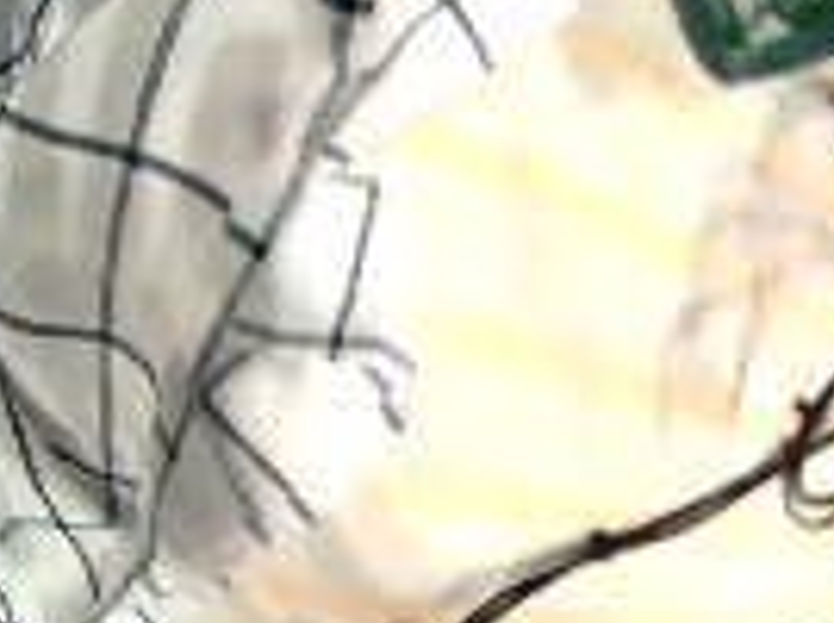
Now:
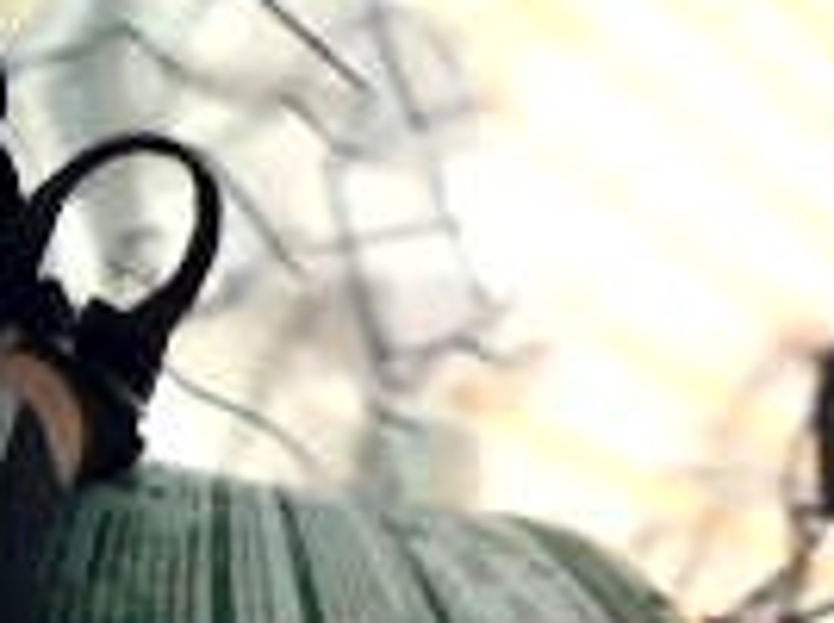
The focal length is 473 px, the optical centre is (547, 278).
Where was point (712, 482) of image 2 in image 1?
[759, 233]
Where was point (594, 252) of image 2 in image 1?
out of view
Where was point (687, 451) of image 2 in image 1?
[730, 191]
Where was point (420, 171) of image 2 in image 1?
out of view
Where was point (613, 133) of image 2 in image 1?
out of view
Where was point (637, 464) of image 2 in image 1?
[676, 215]
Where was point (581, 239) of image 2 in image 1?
out of view
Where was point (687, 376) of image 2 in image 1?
[710, 102]
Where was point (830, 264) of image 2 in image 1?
out of view
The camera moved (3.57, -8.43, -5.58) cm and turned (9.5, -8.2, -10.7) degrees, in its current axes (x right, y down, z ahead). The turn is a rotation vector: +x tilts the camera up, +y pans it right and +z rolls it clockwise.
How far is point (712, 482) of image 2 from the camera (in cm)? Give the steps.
In image 1: (759, 233)
Lens distortion: too large to triangulate
Depth by eye ≈ 25.6 cm
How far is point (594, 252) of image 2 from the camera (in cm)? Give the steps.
In image 1: out of view, so can't triangulate
Depth by eye ≈ 24.4 cm
